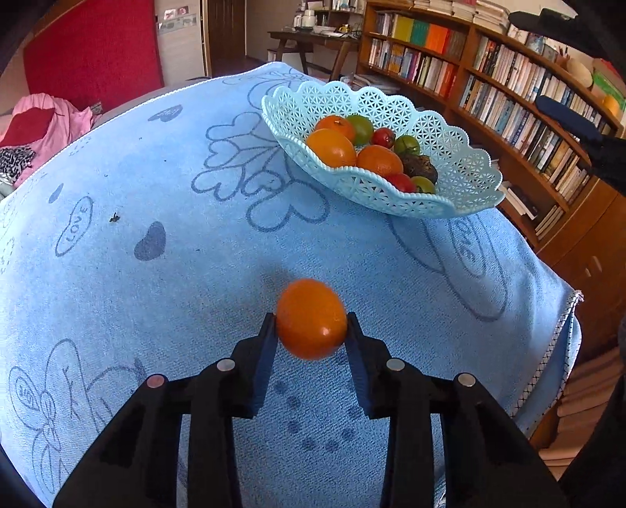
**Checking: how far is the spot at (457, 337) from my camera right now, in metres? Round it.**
0.13 m

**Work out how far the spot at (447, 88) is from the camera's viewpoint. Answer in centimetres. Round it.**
92 cm

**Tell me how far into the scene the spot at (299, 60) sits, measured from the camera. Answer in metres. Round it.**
2.04 m

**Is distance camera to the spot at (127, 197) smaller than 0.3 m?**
Yes

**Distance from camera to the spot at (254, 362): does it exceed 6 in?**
No

